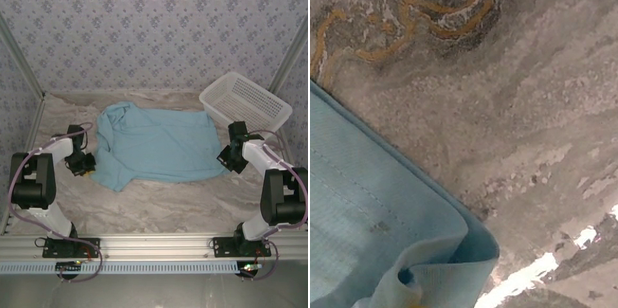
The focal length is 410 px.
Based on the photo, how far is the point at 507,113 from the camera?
0.12m

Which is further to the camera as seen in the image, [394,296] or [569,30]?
[569,30]

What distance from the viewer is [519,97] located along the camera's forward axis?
0.12 m

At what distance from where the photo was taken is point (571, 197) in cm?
12.6

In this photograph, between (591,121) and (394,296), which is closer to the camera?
(394,296)

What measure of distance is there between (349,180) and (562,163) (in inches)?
2.43

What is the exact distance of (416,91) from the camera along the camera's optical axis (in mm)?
117

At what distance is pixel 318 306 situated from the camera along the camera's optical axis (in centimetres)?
13.0

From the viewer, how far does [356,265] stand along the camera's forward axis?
12.6cm

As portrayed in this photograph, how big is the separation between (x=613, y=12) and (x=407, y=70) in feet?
0.18

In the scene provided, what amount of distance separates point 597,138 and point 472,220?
0.04m

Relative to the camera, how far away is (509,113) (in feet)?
0.39

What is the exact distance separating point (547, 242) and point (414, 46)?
2.75 inches

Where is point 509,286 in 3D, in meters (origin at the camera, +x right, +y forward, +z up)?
(0.014, 0.133, -0.042)

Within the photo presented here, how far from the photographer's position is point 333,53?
0.11 metres

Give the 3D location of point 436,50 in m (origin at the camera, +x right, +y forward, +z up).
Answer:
(-0.008, 0.115, 0.028)

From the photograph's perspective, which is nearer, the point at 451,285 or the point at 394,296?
the point at 394,296

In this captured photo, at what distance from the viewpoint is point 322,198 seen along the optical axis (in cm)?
12.2

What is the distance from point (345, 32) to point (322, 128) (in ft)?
0.09

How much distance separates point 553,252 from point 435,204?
39 millimetres

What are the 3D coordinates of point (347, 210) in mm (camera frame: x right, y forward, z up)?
(-35, 122, -17)
